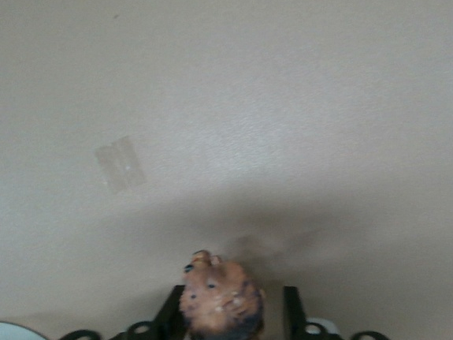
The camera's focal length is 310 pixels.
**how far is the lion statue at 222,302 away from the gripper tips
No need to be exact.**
0.06 m.

